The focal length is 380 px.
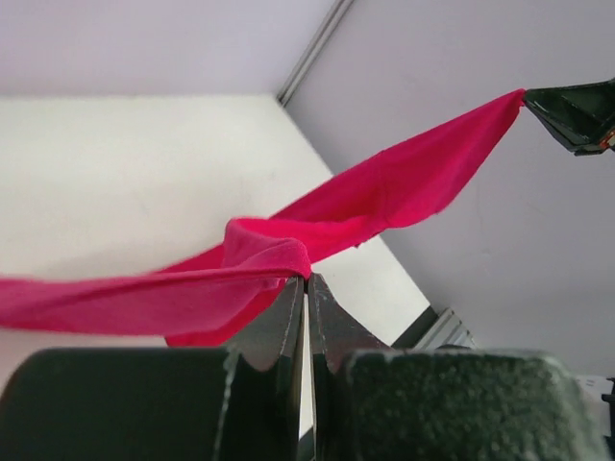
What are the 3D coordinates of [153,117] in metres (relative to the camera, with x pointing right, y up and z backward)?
(-0.309, 0.236, -0.743)

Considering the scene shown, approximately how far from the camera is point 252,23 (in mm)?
792

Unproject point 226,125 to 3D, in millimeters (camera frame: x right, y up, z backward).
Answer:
(-188, 253, -855)

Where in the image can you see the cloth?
(269, 254)

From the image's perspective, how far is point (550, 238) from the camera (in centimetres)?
76.5

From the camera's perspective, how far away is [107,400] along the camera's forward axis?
1.22 inches

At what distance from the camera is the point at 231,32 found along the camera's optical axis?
0.778 meters

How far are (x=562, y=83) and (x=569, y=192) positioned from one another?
0.204 meters

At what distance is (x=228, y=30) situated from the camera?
2.532ft

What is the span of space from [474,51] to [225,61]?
0.528 m

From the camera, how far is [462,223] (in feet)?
2.852

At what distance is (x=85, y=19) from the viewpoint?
0.582 metres

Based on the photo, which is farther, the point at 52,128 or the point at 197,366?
the point at 52,128

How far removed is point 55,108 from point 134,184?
7.39 inches

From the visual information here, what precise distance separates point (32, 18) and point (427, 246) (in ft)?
2.849

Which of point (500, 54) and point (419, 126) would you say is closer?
point (500, 54)

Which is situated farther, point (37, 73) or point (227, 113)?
point (227, 113)

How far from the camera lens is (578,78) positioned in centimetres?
66.6
